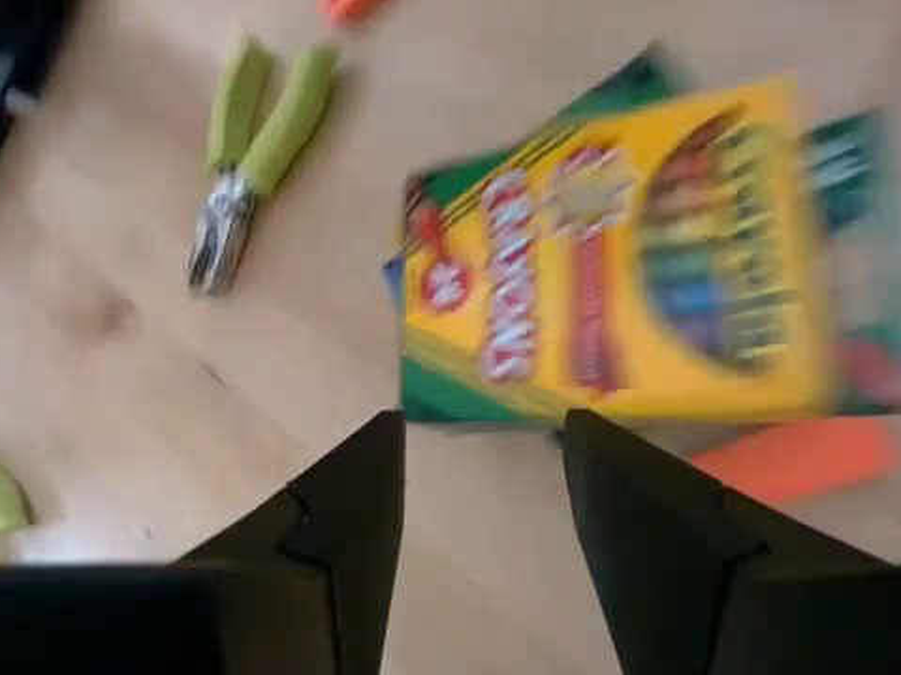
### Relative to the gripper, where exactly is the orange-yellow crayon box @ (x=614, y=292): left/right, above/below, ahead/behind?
Right 3.0cm, up 1.5cm, forward 3.7cm

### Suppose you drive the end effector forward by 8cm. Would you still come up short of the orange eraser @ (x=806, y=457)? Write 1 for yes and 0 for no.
0

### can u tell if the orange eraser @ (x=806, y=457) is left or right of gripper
Right

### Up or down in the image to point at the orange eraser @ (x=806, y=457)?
Down

